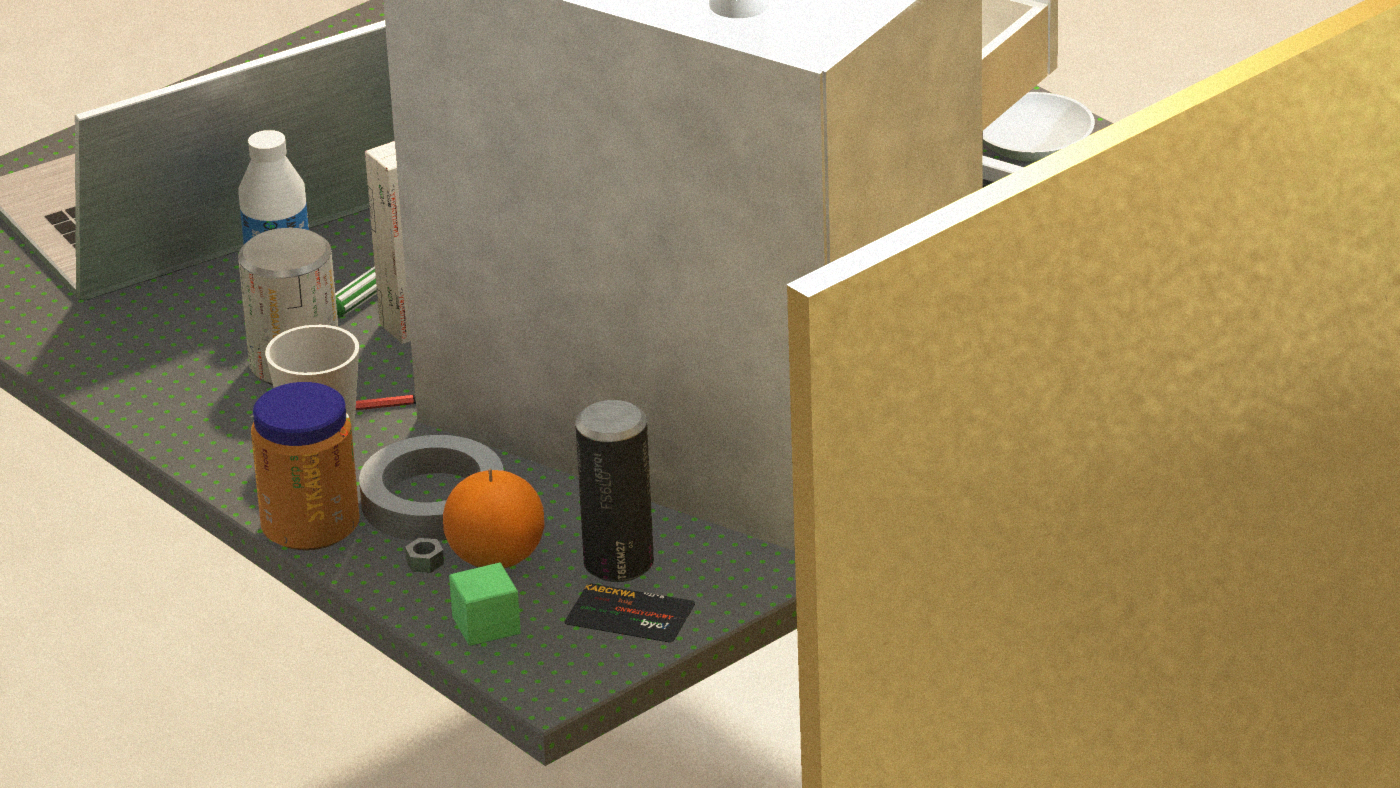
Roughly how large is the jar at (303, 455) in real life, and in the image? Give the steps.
Real span ~ 12.8 cm
Edges: (296, 382), (312, 549)
Span in the image = sqrt((312 - 296)**2 + (549 - 382)**2) = 168 px
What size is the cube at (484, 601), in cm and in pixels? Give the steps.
Real span ~ 5.4 cm
Edges: (476, 568), (493, 639)
Span in the image = sqrt((493 - 476)**2 + (639 - 568)**2) = 73 px
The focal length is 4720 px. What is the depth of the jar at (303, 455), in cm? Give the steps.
Depth = focal length * real span / span in the image = 4720 * 12.8 / 168 = 359.6 cm
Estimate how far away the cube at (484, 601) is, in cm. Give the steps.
Depth = focal length * real span / span in the image = 4720 * 5.4 / 73 = 349.2 cm
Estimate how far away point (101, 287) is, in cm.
390.9
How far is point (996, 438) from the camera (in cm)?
308.4
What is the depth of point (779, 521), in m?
3.563
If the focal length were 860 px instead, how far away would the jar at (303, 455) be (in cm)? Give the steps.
Depth = focal length * real span / span in the image = 860 * 12.8 / 168 = 65.5 cm
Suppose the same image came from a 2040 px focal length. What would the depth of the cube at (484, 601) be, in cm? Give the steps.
Depth = focal length * real span / span in the image = 2040 * 5.4 / 73 = 150.9 cm
